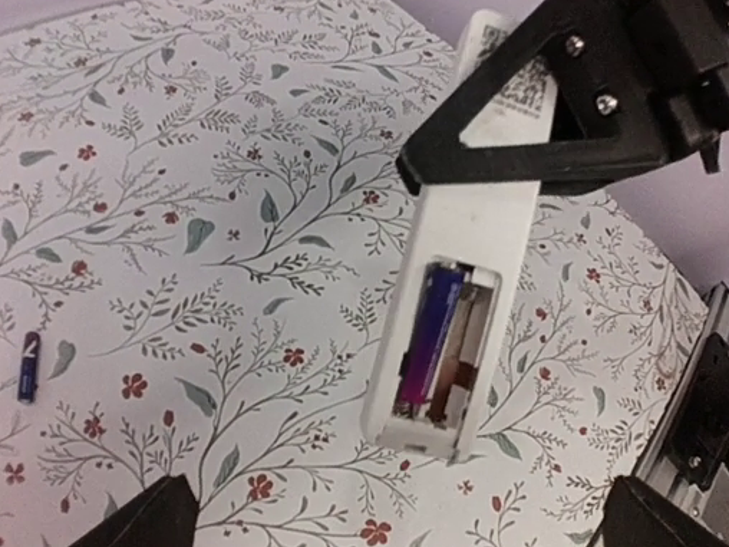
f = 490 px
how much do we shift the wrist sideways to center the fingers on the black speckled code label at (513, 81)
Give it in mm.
Right by 36mm
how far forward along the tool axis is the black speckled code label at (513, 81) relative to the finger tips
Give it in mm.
Around 97mm
